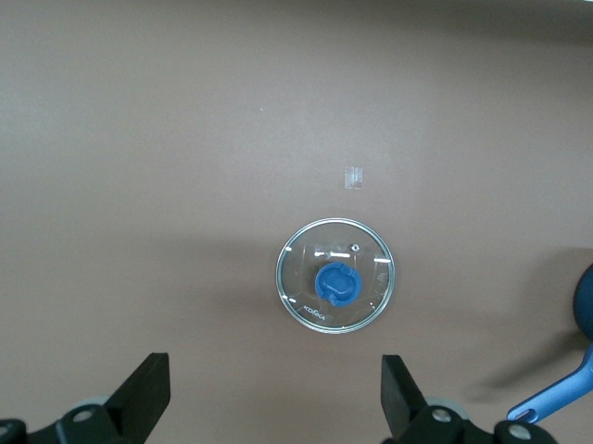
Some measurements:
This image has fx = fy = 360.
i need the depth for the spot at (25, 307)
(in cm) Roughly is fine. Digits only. 53
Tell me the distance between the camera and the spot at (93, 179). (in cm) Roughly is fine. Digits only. 51
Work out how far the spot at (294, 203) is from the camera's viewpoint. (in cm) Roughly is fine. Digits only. 51
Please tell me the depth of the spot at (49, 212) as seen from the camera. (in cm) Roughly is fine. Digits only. 52
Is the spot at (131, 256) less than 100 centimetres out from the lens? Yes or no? yes
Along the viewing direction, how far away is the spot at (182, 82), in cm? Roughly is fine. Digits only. 50
